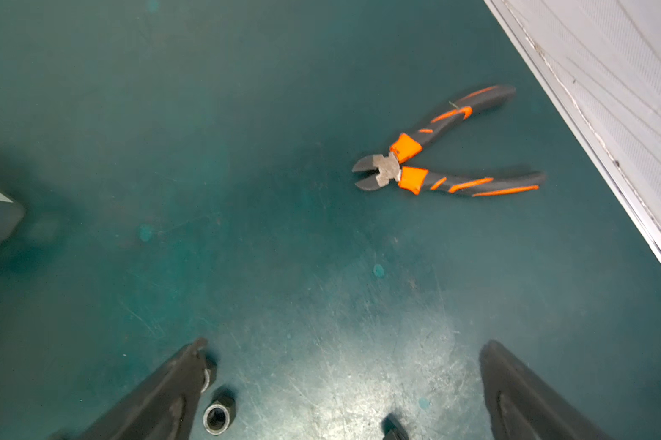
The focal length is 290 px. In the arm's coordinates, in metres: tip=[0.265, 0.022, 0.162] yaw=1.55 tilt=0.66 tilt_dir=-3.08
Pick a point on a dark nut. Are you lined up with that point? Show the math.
Dark nut: pixel (216, 419)
Going straight down, the gripper lands at: (349, 296)
Gap right in the image: about -0.108 m
Gap up in the image: about -0.088 m
Image right, in the arm's axes = (cos(yaw), sin(yaw)) = (cos(1.55), sin(1.55)) = (0.021, 1.000)
Image up, in the arm's axes = (-sin(yaw), cos(yaw)) = (-1.000, 0.021)
Move = gap right * image right + gap up * image up = -0.108 * (0.021, 1.000) + (-0.088) * (-1.000, 0.021) = (0.086, -0.110) m
Target = tip + move = (0.265, 0.022) + (0.086, -0.110) = (0.351, -0.088) m
Distance to move = sqrt(0.086^2 + (-0.110)^2) = 0.140 m
Lined up (within 0.02 m)? 0.140 >= 0.02, so no
